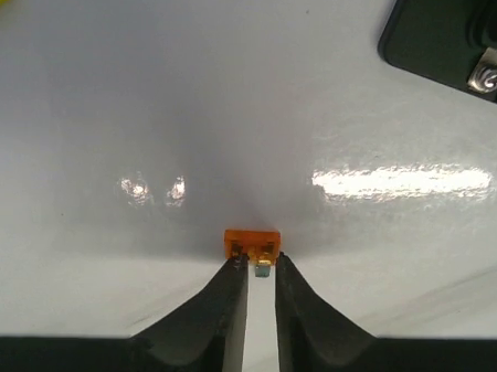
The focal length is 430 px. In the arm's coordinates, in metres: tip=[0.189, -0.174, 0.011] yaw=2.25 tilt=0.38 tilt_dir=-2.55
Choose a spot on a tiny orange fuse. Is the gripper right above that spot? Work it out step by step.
Tiny orange fuse: pixel (258, 245)
Spot straight below the gripper: (242, 253)
Gap right in the picture ~ 0.006 m
Gap up in the picture ~ 0.006 m
Picture right, in the arm's axes = (cos(yaw), sin(yaw)) = (cos(2.25), sin(2.25)) = (-0.628, 0.778)
Picture up, in the arm's axes = (-sin(yaw), cos(yaw)) = (-0.778, -0.628)
Move = gap right * picture right + gap up * picture up = 0.006 * (-0.628, 0.778) + 0.006 * (-0.778, -0.628) = (-0.008, 0.001) m
Target = tip + move = (0.189, -0.174) + (-0.008, 0.001) = (0.181, -0.173) m
Length of the move = sqrt((-0.008)**2 + 0.001**2) = 0.008 m
Lined up (within 0.02 m)? 0.008 < 0.02, so yes
